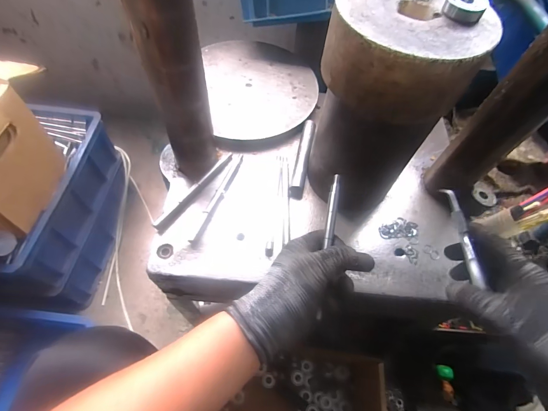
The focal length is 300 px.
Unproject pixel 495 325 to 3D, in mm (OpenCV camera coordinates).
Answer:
(196, 106, 269)

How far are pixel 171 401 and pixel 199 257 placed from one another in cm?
19.0

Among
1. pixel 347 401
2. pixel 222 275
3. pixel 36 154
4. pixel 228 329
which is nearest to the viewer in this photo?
pixel 228 329

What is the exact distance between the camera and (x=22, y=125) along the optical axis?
51.5 cm

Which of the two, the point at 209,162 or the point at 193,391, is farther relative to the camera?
the point at 209,162

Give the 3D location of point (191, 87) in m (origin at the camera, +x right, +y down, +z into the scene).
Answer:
(-0.097, -0.139, 0.358)

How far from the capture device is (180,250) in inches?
16.10

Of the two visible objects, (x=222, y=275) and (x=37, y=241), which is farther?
(x=37, y=241)

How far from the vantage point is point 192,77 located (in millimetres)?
350

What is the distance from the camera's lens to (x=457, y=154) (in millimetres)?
420

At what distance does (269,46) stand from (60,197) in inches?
20.89

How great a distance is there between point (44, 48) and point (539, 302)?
1.305 m

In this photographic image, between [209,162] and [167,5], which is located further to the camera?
[209,162]

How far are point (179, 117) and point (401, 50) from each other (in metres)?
0.261

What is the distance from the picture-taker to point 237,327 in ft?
0.900

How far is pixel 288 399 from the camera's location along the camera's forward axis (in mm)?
670

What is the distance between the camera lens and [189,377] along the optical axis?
250mm

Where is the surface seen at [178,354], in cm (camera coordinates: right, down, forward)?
(-8.3, 12.9, 26.3)

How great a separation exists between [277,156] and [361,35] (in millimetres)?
257

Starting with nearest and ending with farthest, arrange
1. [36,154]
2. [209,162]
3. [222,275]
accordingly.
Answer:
[222,275], [209,162], [36,154]

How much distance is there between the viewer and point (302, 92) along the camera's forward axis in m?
0.545

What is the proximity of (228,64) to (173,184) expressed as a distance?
0.876 ft

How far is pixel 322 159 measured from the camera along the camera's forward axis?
404 mm
